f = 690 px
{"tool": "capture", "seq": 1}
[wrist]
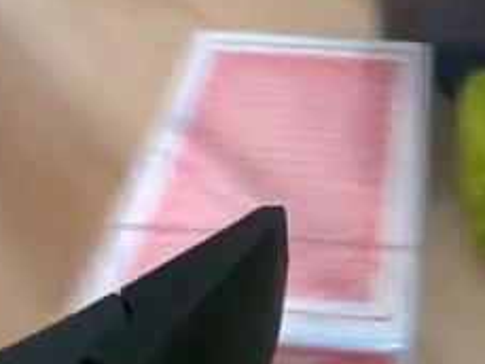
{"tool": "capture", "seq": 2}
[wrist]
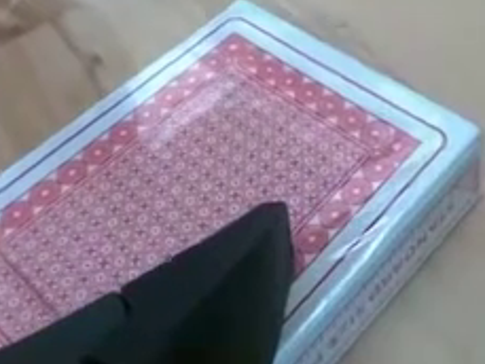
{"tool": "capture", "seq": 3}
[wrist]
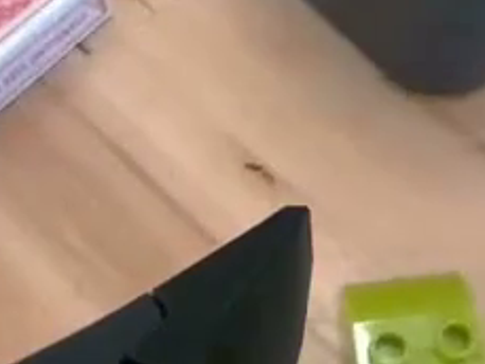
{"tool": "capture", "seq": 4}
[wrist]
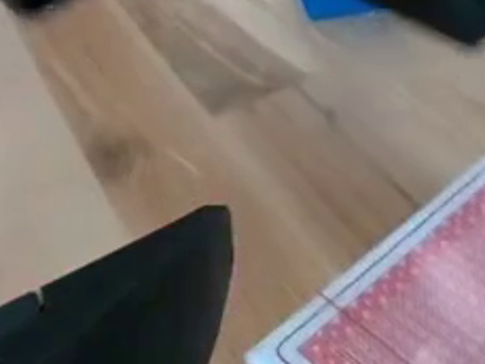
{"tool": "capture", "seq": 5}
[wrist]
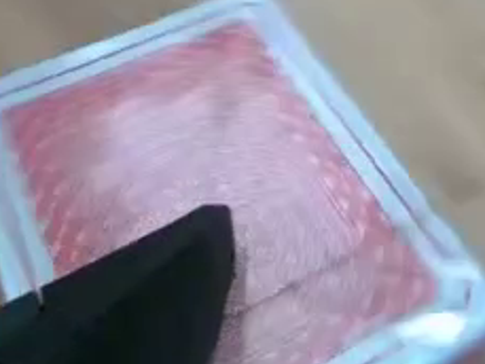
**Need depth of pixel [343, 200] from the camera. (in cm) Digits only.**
11.7

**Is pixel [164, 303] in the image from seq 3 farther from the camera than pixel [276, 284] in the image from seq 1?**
No.

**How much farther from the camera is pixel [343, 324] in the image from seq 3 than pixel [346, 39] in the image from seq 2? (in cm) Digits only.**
4.9

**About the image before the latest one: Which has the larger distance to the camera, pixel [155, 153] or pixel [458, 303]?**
pixel [155, 153]

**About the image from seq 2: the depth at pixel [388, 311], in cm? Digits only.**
10.0

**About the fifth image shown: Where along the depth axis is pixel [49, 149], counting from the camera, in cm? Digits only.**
13.2

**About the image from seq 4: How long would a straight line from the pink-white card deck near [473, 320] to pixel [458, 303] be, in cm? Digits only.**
0.6

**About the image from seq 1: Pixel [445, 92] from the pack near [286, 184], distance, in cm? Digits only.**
6.5

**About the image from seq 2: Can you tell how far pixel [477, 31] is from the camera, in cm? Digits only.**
12.5

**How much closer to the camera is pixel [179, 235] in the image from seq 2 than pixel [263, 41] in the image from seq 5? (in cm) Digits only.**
2.6

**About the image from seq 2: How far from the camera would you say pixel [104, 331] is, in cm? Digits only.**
7.2

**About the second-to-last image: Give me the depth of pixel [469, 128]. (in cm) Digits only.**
22.8

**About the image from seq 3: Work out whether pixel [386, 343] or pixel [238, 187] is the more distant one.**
pixel [238, 187]

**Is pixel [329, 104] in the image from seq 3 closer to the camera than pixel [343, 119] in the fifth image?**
No.

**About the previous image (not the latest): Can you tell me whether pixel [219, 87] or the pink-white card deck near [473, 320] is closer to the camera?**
pink-white card deck near [473, 320]

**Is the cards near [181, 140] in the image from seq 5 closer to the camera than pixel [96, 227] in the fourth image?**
Yes.

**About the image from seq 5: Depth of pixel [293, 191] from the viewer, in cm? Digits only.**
11.9

